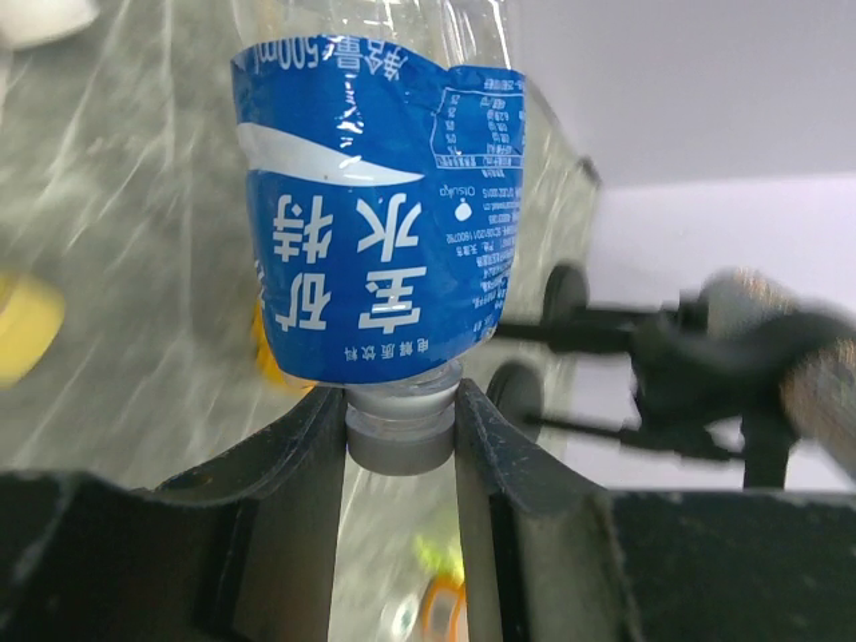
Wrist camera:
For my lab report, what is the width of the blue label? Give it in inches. 2.2
